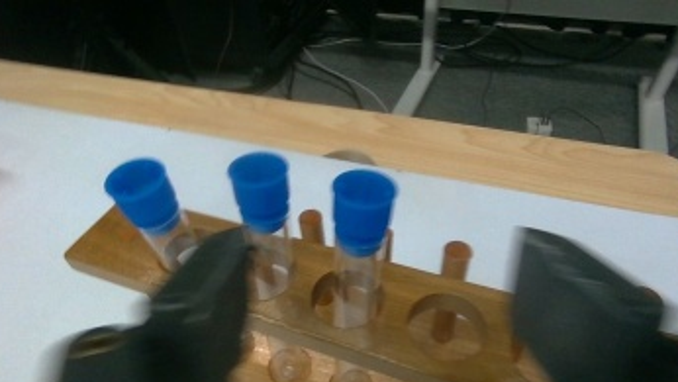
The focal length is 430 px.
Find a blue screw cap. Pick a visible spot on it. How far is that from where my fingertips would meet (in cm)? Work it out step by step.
Where the fingertips would meet: pixel (371, 259), depth ≈ 11.2 cm
Blue screw cap: pixel (138, 187), depth ≈ 11.9 cm
Forward = object depth − fingertip depth = 11.9 − 11.2 = 0.7 cm
Right of the fingertips ≈ -6.5 cm
Down from the fingertips ≈ -2.0 cm
Distance = √(forward² + right² + down²) = √(0.7² + (-6.5)² + (-2.0)²) = 6.8 cm
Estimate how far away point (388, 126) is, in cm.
37.8
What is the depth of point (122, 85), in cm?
46.8
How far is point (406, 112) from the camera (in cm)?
143.5
